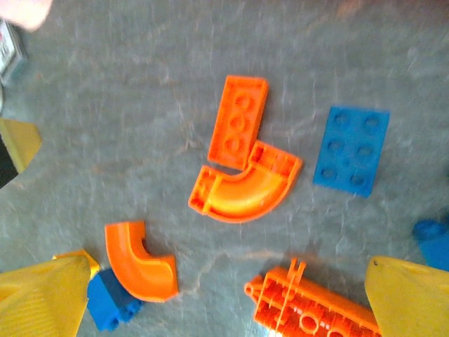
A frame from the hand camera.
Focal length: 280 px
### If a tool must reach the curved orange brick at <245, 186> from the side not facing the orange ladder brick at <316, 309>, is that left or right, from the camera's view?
left

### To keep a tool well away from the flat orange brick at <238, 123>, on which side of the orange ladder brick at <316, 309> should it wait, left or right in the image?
right

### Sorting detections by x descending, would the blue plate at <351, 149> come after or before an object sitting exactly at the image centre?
before

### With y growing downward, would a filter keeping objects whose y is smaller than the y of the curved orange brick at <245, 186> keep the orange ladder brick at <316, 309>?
no

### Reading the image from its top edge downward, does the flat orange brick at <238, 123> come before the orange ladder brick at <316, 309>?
yes

